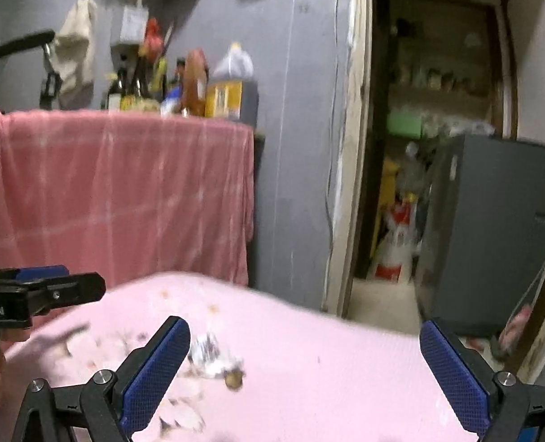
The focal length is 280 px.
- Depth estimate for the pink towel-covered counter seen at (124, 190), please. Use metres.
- 0.358 metres
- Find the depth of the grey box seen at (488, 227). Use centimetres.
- 78.1 centimetres
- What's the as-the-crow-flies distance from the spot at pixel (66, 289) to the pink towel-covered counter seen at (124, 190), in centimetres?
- 26.7 centimetres
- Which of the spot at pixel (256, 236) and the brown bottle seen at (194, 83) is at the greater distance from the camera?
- the spot at pixel (256, 236)
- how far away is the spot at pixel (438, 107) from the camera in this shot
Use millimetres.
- 1505 millimetres
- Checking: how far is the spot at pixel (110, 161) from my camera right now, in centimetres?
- 32.6 centimetres
